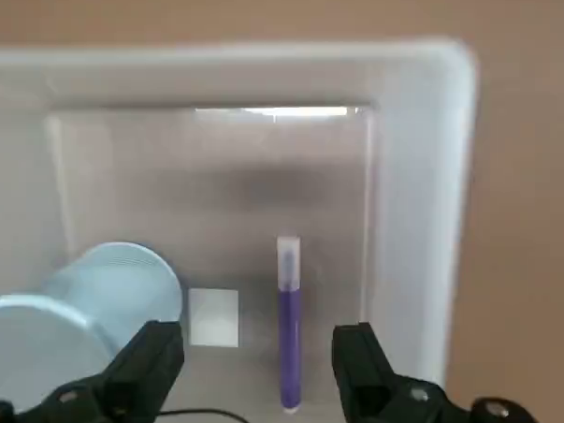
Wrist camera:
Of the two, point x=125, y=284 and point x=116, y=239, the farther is point x=116, y=239.
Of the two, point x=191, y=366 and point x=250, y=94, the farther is point x=191, y=366.
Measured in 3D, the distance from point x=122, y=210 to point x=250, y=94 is one hundred eighteen millimetres.
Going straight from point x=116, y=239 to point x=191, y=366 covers one hundred eleven millimetres.
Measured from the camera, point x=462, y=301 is two hundred sixty-one millimetres away.
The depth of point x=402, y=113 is two hundred thirty-seven millimetres.
